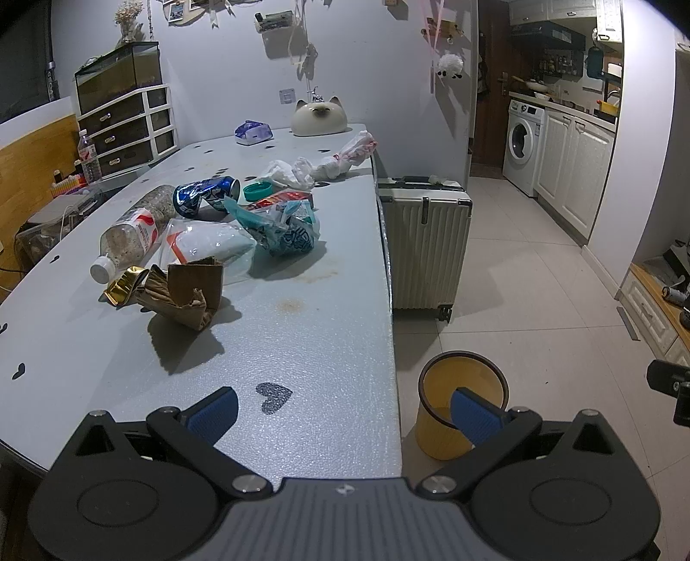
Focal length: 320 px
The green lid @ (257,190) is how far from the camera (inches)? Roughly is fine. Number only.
20

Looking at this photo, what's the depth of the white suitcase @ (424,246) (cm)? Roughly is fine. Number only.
110

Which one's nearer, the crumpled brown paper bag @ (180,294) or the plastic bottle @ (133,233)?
crumpled brown paper bag

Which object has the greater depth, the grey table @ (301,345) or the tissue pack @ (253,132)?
tissue pack

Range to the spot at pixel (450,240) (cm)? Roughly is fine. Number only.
107

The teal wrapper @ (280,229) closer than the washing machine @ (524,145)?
yes

